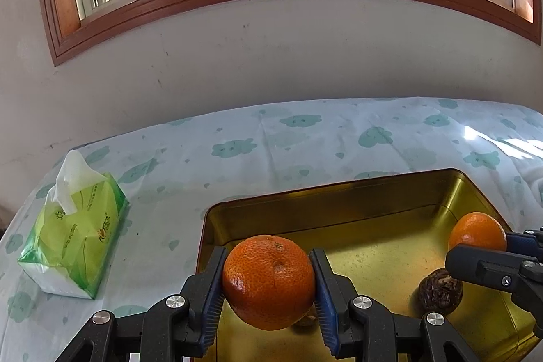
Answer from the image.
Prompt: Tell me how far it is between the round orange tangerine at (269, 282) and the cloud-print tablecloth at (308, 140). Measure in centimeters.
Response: around 29 centimetres

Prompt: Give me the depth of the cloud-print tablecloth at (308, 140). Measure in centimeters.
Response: around 35 centimetres

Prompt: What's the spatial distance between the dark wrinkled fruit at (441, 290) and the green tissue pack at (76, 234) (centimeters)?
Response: around 31 centimetres

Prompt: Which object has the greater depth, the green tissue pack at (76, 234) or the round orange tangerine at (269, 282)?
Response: the green tissue pack

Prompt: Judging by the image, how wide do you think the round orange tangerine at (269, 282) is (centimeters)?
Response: around 4 centimetres

